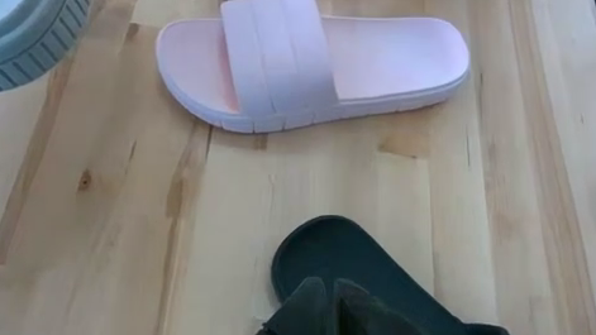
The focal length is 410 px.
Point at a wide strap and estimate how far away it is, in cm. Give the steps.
Location: (281, 72)
Edge pixels: (229, 63), (327, 44)
Size in pixels = sqrt((327 - 229)^2 + (63 - 44)^2) = 100 px
Actual size ≈ 7.1 cm
Depth = focal length * actual size / size in pixels = 410 * 7.1 / 100 = 29.1 cm
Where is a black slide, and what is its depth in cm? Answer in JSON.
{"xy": [329, 250], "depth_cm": 27.1}
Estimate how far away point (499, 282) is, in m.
0.301
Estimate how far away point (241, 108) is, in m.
0.301
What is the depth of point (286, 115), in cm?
30.7
